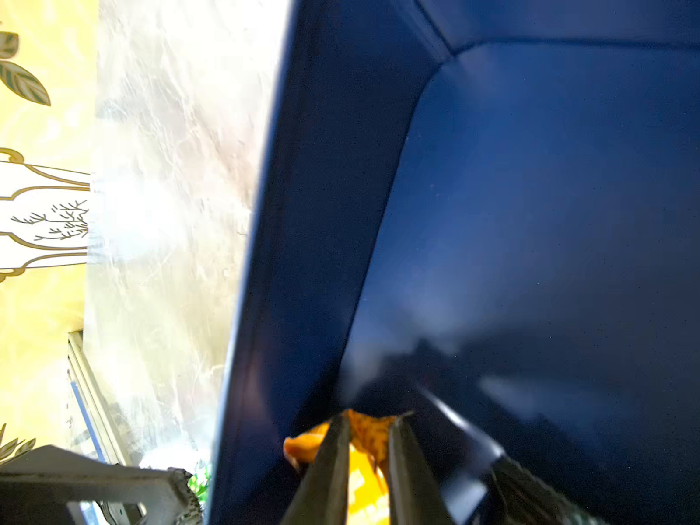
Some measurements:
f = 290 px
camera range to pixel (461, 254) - 9.8 cm
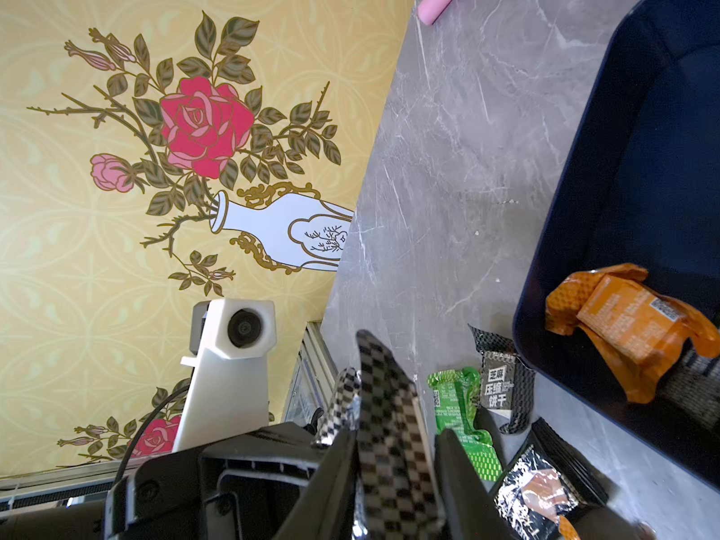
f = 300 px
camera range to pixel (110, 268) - 48.6 cm
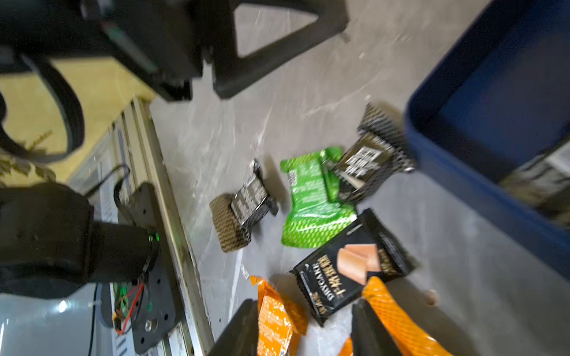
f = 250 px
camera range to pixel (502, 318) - 14.3 cm
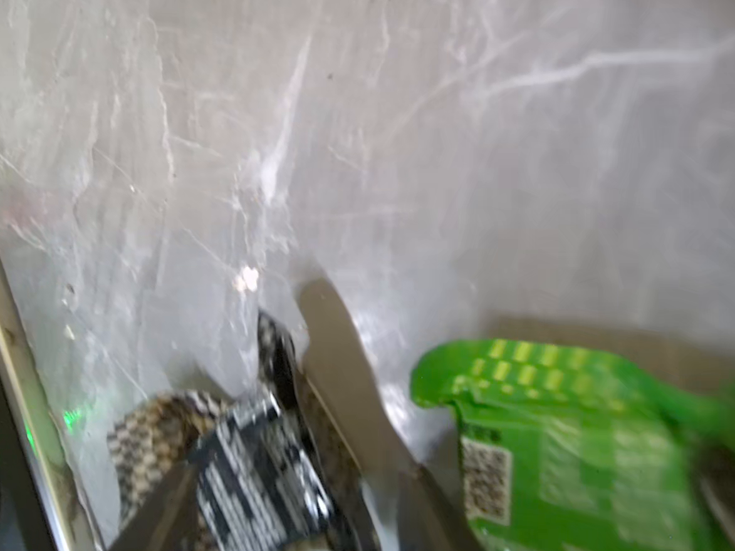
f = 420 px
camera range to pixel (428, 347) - 10.7 cm
